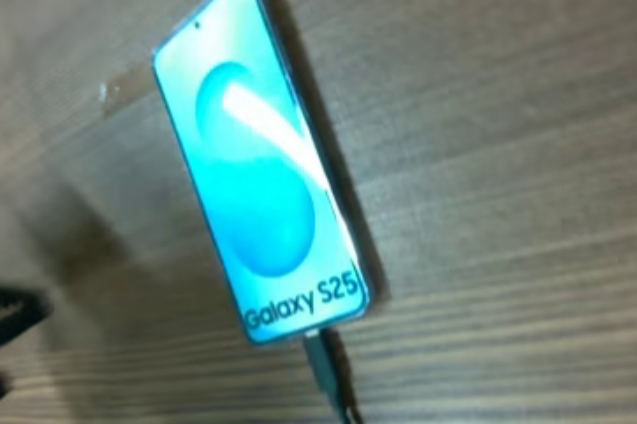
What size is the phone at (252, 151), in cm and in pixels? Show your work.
Actual span ≈ 14.5 cm
Endpoints: (201, 4), (314, 328)
Span in pixels = √((314 − 201)² + (328 − 4)²) = 343 px
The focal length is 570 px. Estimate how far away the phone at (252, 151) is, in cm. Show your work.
Distance = focal length × actual span ÷ span in pixels = 570 × 14.5 ÷ 343 = 24.1 cm
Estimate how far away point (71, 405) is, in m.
0.36
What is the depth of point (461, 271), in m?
0.20
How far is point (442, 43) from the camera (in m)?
0.20
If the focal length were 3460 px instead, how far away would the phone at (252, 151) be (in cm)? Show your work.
Distance = focal length × actual span ÷ span in pixels = 3460 × 14.5 ÷ 343 = 146.3 cm
